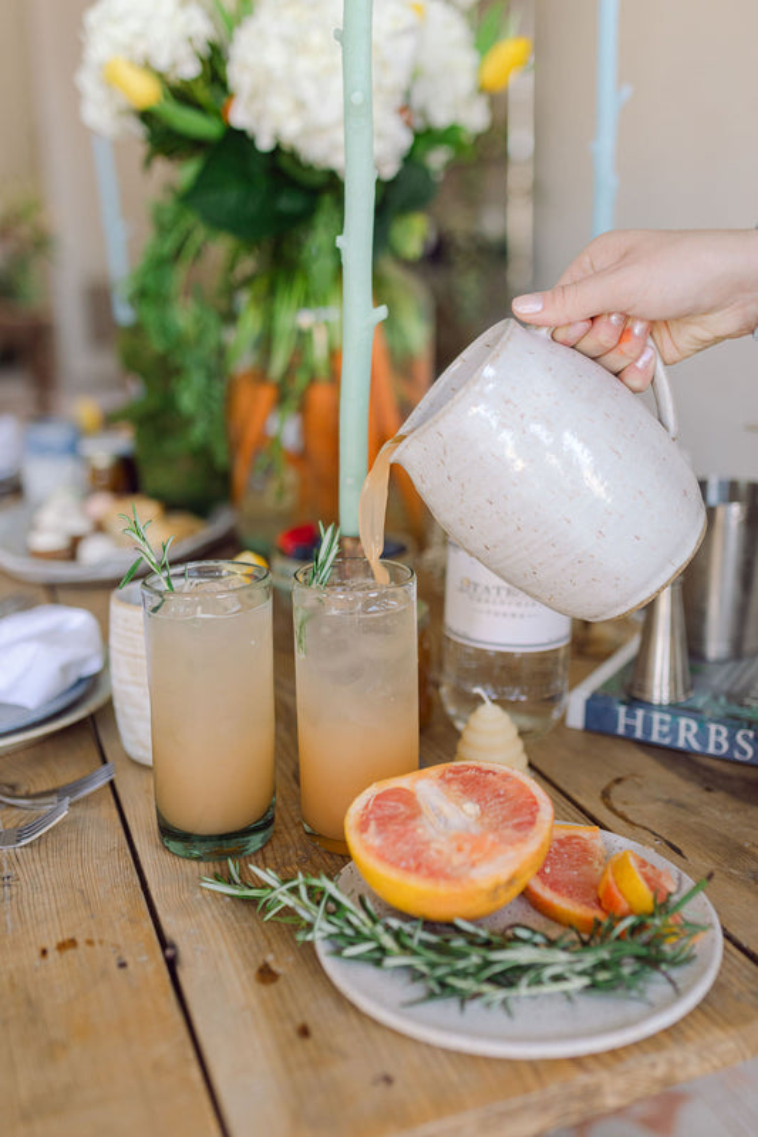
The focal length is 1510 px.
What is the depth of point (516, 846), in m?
0.674
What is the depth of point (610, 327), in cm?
79.7
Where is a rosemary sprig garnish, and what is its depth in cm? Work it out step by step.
Location: (474, 947)
Opposite edges: (201, 883), (683, 964)
Span in the image = sqrt((683 - 201)^2 + (964 - 883)^2) = 489 px
Real span: about 21.2 cm
Distance from the camera = focal length * real span / span in the image = 1510 * 21.2 / 489 = 65.5 cm
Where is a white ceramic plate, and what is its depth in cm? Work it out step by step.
Location: (538, 1011)
Opposite edges: (350, 999), (711, 982)
Span in the image = sqrt((711 - 350)^2 + (999 - 982)^2) = 361 px
Real span: about 15.2 cm
Distance from the camera = focal length * real span / span in the image = 1510 * 15.2 / 361 = 63.6 cm
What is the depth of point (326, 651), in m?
0.761
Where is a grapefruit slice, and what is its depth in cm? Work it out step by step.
Location: (450, 837)
Opposite edges: (350, 850), (551, 825)
Span in the image = sqrt((551 - 350)^2 + (850 - 825)^2) = 203 px
Real span: about 9.2 cm
Distance from the camera = focal length * real span / span in the image = 1510 * 9.2 / 203 = 68.4 cm
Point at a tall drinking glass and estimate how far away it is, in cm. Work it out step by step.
Location: (211, 708)
Opposite edges: (208, 563), (216, 859)
Span in the image = sqrt((216 - 208)^2 + (859 - 563)^2) = 296 px
Real span: about 15.0 cm
Distance from the camera = focal length * real span / span in the image = 1510 * 15.0 / 296 = 76.5 cm
